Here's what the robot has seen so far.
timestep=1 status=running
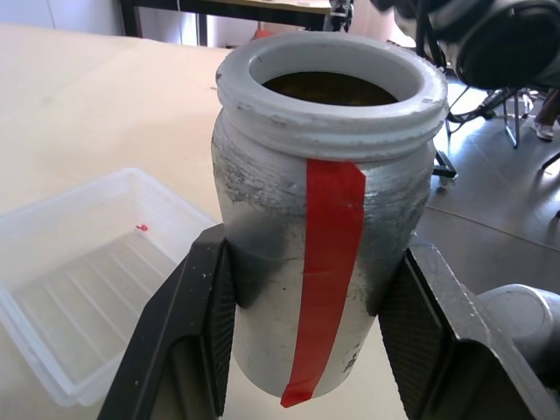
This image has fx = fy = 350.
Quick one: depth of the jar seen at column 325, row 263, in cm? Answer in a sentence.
The distance from the camera to the jar seen at column 325, row 263 is 6.5 cm.

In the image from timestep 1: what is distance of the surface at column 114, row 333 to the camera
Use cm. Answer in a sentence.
The camera sees the surface at column 114, row 333 at a depth of 17.3 cm.

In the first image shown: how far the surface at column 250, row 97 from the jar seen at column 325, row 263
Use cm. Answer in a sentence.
The distance from the surface at column 250, row 97 to the jar seen at column 325, row 263 is 3.3 cm.

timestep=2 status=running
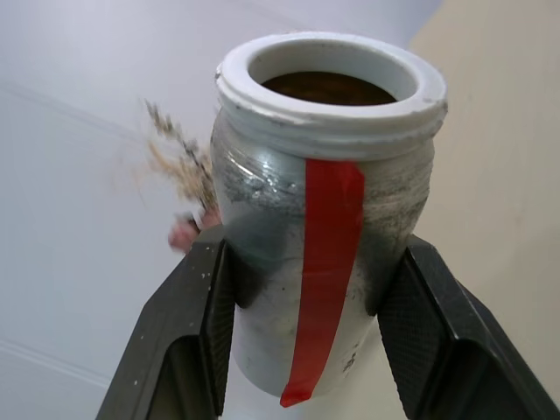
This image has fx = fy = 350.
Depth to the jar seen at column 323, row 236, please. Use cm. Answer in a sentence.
The estimated depth of the jar seen at column 323, row 236 from the camera is 6.2 cm.

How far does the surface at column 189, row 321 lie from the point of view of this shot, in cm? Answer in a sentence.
Seen from the camera, the surface at column 189, row 321 lies at a depth of 6.1 cm.

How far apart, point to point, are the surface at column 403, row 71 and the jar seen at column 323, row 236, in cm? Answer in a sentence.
As the crow flies, the surface at column 403, row 71 to the jar seen at column 323, row 236 is 3.7 cm.

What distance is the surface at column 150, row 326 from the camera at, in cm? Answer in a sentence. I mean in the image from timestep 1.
Relative to the camera, the surface at column 150, row 326 sits at a depth of 6.2 cm.

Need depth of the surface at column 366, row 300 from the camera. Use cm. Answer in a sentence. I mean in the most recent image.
The distance between the lens and the surface at column 366, row 300 is 7.7 cm.

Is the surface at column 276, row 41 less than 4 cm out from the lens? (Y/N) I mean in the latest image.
N

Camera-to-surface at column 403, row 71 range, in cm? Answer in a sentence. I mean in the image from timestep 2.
The camera sees the surface at column 403, row 71 at a depth of 6.7 cm.

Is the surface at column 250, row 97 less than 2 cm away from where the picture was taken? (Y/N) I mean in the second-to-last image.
N

